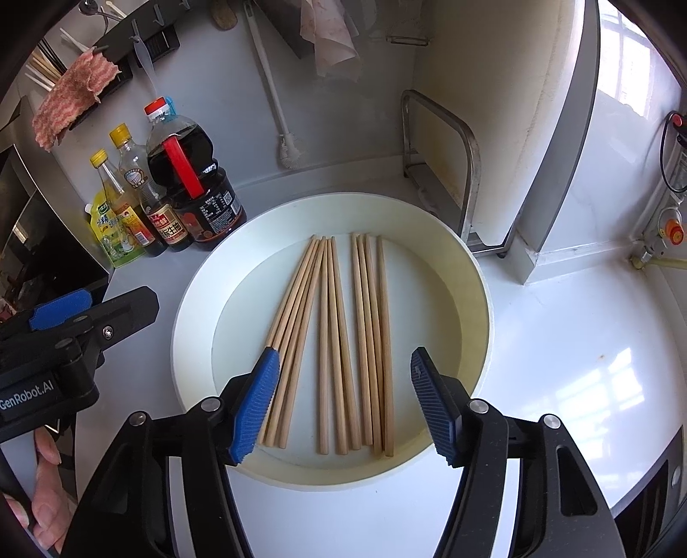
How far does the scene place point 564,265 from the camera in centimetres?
25.3

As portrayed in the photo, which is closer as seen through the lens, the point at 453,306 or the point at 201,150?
the point at 453,306

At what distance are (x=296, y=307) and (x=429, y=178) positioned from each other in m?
0.291

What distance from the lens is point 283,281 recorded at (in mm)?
303

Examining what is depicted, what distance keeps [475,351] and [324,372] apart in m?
0.132

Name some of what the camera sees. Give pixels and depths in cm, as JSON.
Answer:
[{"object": "tray", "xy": [468, 292], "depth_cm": 22.2}]

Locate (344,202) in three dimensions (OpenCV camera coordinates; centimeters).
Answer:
(-0.1, -10.4, 29.4)

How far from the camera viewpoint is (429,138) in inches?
11.38

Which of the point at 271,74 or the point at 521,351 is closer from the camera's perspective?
the point at 521,351

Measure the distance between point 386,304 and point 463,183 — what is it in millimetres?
152

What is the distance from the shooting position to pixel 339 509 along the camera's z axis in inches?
7.18

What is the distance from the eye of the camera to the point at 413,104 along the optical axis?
0.293 m

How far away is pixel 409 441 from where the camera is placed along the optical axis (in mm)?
186

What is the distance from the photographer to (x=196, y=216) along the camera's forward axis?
1.097 ft

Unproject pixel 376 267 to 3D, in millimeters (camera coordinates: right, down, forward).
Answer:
(34, -28, 291)

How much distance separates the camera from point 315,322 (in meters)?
0.265

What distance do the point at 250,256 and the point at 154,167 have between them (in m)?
0.201

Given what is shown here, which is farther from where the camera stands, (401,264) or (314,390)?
(401,264)
